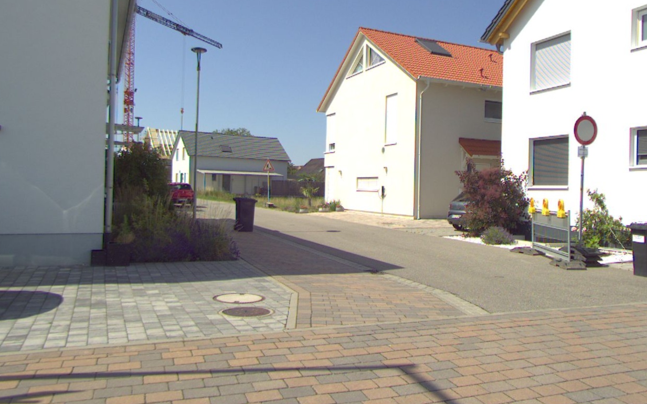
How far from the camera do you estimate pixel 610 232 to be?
505 inches

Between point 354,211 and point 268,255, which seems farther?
point 354,211

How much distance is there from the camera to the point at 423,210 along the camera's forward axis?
22.2 meters

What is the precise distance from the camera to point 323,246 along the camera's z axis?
12369 mm

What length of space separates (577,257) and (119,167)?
1257 centimetres

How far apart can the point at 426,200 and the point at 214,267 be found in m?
14.8

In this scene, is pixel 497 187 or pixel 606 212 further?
pixel 497 187

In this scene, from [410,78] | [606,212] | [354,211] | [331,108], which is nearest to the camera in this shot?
[606,212]

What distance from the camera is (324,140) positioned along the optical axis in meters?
30.4

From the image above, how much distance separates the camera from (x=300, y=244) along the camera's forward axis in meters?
12.6

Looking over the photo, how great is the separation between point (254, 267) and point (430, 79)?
51.0ft

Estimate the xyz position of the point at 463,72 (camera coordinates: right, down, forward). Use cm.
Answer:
(625, -555, 2284)

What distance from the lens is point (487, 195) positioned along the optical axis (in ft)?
51.0

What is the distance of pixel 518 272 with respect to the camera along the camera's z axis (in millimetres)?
8895

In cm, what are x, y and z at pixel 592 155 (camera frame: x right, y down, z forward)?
(716, -119, 1365)

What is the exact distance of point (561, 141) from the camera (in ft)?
48.6

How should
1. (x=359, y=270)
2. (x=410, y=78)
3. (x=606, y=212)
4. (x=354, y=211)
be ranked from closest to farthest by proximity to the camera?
(x=359, y=270) → (x=606, y=212) → (x=410, y=78) → (x=354, y=211)

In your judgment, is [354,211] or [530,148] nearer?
[530,148]

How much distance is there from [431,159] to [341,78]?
8.39 meters

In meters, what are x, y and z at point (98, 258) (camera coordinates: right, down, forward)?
(-3.82, 0.93, 8.87)

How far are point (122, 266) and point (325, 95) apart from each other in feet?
74.9

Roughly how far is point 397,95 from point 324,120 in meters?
8.21

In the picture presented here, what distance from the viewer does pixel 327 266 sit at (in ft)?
31.0
